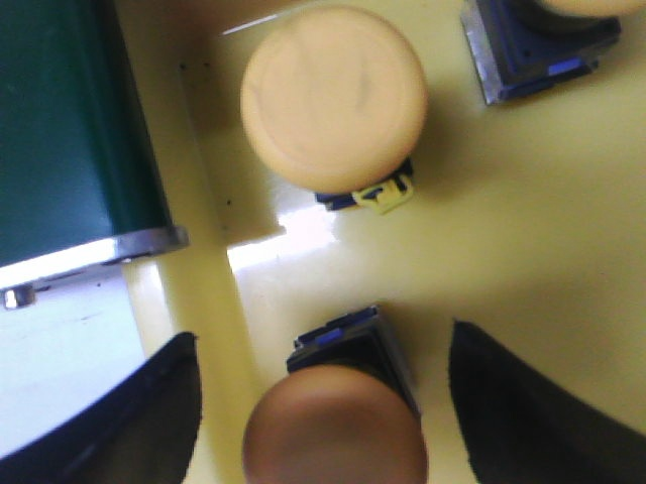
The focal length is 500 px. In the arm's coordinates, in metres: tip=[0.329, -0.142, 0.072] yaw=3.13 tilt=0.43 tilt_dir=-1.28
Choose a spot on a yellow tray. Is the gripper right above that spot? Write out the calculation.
Yellow tray: at (519, 237)
Going straight down, the gripper lands at: (332, 366)
Gap right in the image ≈ 0.057 m
Gap up in the image ≈ 0.031 m
Image right, in the arm's axes = (cos(yaw), sin(yaw)) = (cos(3.13), sin(3.13)) = (-1.000, 0.012)
Image up, in the arm's axes = (-sin(yaw), cos(yaw)) = (-0.012, -1.000)
Move = gap right · image right + gap up · image up = 0.057 · (-1.000, 0.012) + 0.031 · (-0.012, -1.000) = (-0.057, -0.030) m
Goal = tip + move = (0.329, -0.142) + (-0.057, -0.030) = (0.272, -0.172) m
Length of the move = √((-0.057)² + (-0.030)²) = 0.064 m
Lined up (within 0.02 m)? 0.064 ≥ 0.02, so no
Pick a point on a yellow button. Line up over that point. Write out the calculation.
Yellow button: at (335, 100)
Going straight down, the gripper lands at: (332, 366)
Gap right in the image ≈ 0.004 m
Gap up in the image ≈ 0.058 m
Image right, in the arm's axes = (cos(yaw), sin(yaw)) = (cos(3.13), sin(3.13)) = (-1.000, 0.012)
Image up, in the arm's axes = (-sin(yaw), cos(yaw)) = (-0.012, -1.000)
Move = gap right · image right + gap up · image up = 0.004 · (-1.000, 0.012) + 0.058 · (-0.012, -1.000) = (-0.005, -0.058) m
Goal = tip + move = (0.329, -0.142) + (-0.005, -0.058) = (0.324, -0.200) m
Length of the move = √((-0.005)² + (-0.058)²) = 0.058 m
Lined up already (within 0.02 m)? 0.058 ≥ 0.02, so no
